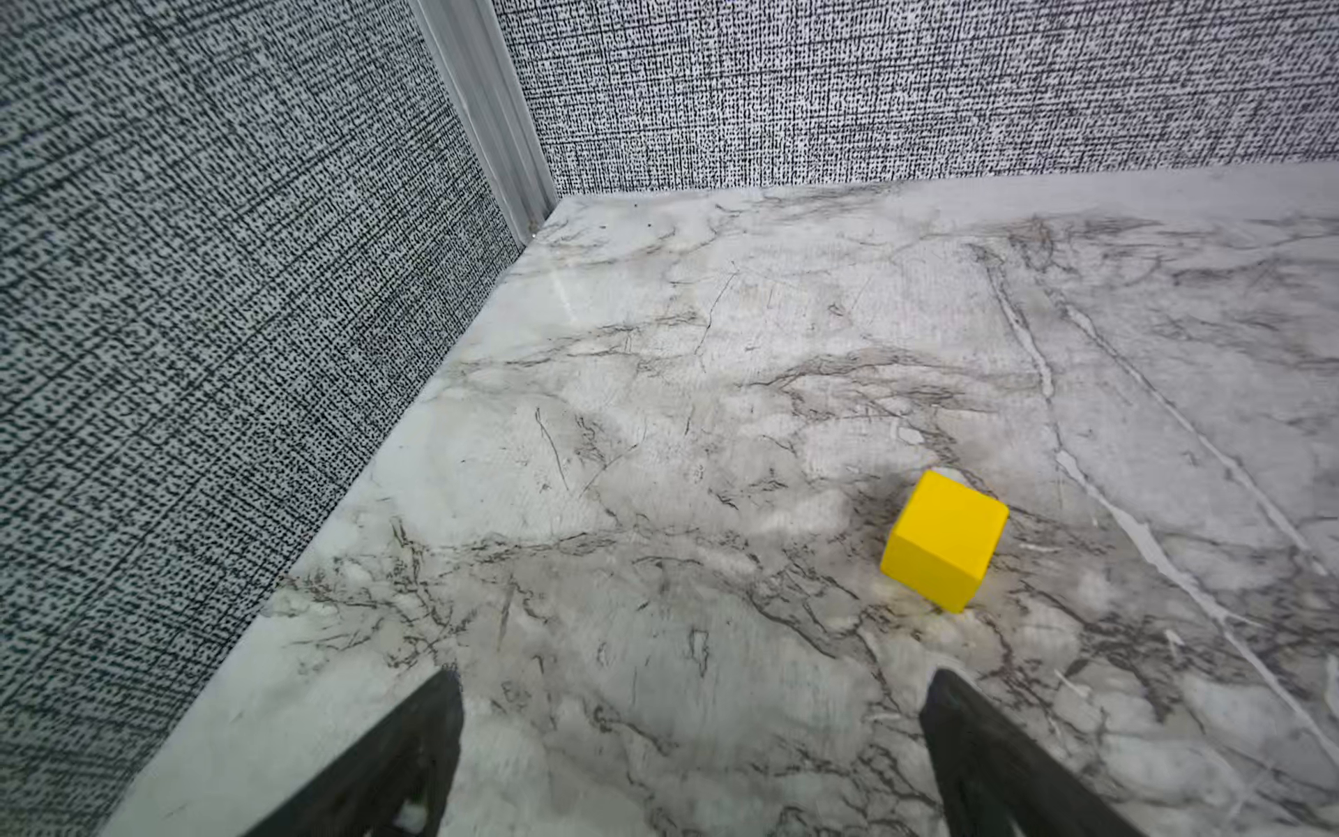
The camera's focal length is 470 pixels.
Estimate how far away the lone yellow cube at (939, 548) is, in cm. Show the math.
True span ≈ 3.9 cm
Endpoints: (917, 593), (971, 488)
Apparent span = √((971 − 917)² + (593 − 488)²) = 118 px
Distance from the camera = focal length × true span / apparent span = 470 × 3.9 / 118 = 15.5 cm
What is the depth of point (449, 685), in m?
0.095
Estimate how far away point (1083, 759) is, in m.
0.137
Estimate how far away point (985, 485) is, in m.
0.193
